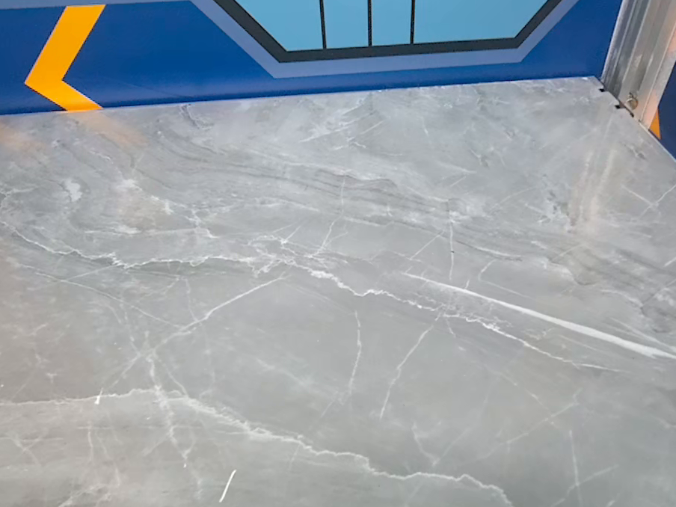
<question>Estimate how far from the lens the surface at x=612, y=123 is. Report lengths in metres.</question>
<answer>Depth: 0.361 metres.</answer>
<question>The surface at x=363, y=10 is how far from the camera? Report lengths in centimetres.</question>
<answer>The depth is 42.3 centimetres.</answer>
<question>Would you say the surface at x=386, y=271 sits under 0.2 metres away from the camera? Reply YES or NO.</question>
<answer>NO</answer>
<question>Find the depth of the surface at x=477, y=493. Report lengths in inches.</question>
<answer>Its depth is about 6.8 inches.</answer>
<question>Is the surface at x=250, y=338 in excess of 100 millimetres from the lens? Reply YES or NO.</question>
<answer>YES</answer>
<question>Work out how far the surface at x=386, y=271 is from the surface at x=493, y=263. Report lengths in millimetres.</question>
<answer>Roughly 57 millimetres in a straight line.</answer>
